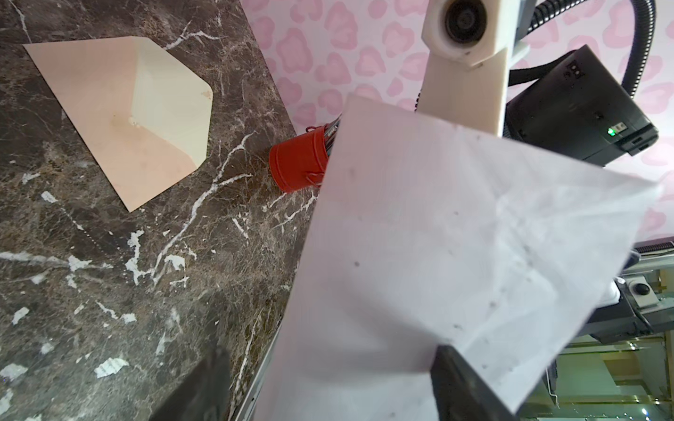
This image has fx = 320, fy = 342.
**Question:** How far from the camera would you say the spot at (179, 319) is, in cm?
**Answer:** 35.1cm

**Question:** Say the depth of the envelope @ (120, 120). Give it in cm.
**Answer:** 32.4cm

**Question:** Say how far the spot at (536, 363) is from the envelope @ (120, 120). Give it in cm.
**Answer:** 38.9cm

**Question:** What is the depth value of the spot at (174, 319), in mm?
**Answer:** 345mm

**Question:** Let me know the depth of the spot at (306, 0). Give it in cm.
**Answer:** 61.8cm

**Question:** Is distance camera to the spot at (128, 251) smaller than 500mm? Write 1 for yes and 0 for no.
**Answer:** 1

